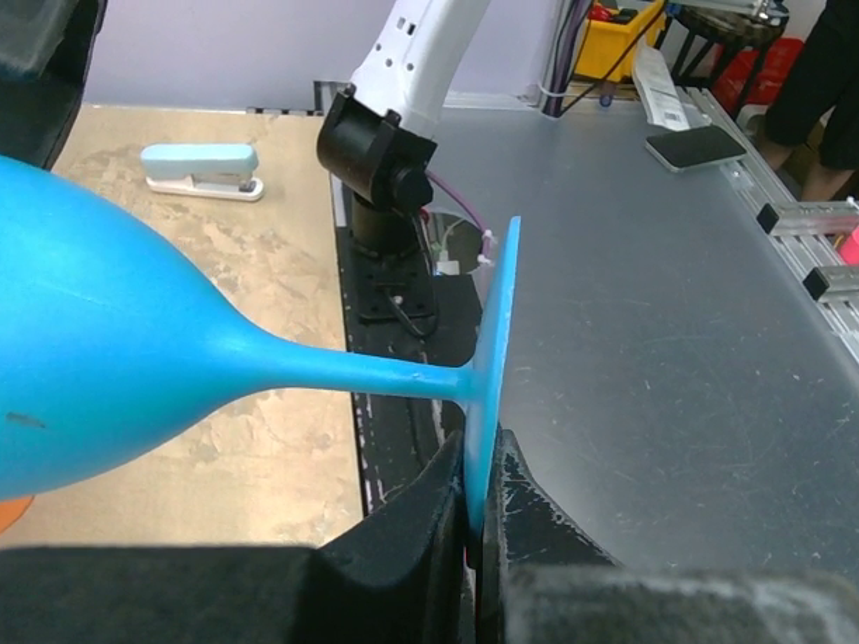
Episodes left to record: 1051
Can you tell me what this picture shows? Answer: A dark gripper holds a bright blue plastic goblet sideways by its base above a workbench, with a light blue and white stapler, a white and black robot arm and a phone-like dark slab beyond it.
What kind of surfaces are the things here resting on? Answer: They are on a tan, mottled board next to a smooth dark grey tabletop.
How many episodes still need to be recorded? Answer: There are 1051 episodes left to record.
real length of the stapler at (202, 169)? Answer: I'd guess 10.1 cm.
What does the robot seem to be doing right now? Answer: holding a blue goblet by its base
